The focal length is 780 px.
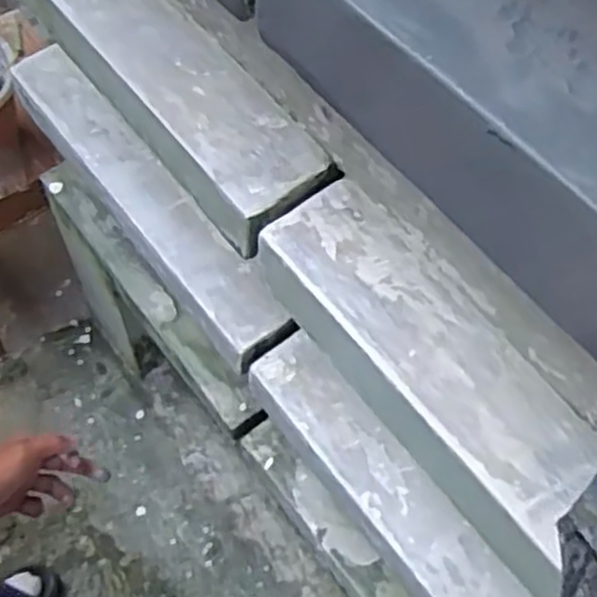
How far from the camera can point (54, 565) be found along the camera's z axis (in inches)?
59.73

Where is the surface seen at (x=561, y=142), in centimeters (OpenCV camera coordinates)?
(10.1, -6.0, 30.3)

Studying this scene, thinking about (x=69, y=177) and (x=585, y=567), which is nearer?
(x=585, y=567)

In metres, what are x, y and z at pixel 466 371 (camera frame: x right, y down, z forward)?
(0.117, 0.051, 0.562)

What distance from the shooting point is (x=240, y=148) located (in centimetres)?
63.1

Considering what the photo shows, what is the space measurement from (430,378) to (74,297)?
1.377m

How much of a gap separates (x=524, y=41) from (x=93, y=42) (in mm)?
469

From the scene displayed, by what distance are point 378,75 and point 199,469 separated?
132.9 centimetres

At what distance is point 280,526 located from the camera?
5.026 ft

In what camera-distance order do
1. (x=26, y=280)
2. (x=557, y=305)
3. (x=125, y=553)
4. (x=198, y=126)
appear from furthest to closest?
1. (x=26, y=280)
2. (x=125, y=553)
3. (x=198, y=126)
4. (x=557, y=305)

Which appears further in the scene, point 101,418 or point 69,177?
point 101,418

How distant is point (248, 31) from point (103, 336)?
1190 millimetres

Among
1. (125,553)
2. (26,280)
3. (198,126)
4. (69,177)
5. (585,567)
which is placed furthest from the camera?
(26,280)

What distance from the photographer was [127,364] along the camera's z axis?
1667mm

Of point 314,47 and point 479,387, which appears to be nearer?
point 314,47

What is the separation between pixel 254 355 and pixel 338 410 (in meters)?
0.111

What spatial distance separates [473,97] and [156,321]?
0.914m

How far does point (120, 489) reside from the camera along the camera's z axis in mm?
1560

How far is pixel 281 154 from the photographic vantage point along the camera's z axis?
636mm

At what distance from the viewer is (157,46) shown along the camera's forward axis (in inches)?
26.69

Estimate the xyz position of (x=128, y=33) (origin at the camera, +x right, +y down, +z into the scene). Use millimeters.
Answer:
(-153, -239, 682)

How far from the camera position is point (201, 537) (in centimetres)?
153.0

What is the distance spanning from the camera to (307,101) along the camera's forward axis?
0.613 m
